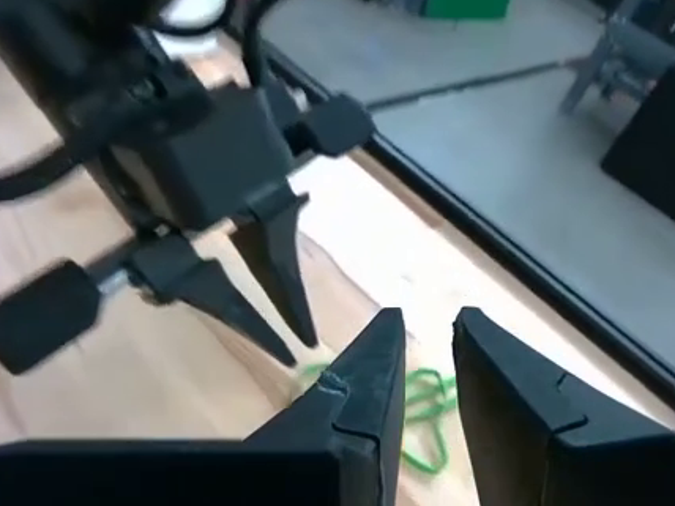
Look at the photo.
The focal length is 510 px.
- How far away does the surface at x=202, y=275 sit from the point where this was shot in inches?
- 8.8 in
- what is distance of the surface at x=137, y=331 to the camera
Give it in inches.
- 12.6 in
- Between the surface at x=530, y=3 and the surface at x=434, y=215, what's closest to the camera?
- The surface at x=434, y=215
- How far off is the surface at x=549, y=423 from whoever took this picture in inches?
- 2.4 in
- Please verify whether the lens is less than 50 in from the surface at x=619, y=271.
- No
